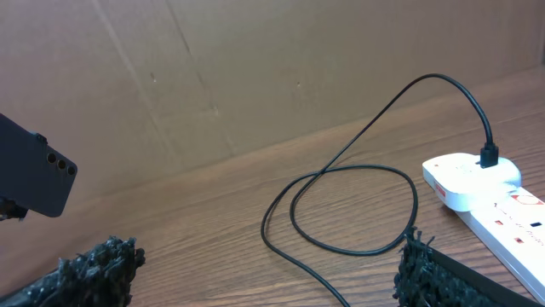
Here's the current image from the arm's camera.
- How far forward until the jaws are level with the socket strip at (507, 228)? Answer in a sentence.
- Ignoring sideways offset, the socket strip at (507, 228) is ahead of the fingertips along the approach axis by 5.0 in.
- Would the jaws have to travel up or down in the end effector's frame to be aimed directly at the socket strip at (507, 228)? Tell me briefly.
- It's down in the gripper's frame.
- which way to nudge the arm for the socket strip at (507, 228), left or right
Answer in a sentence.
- Relative to my fingers, the socket strip at (507, 228) is on my right.
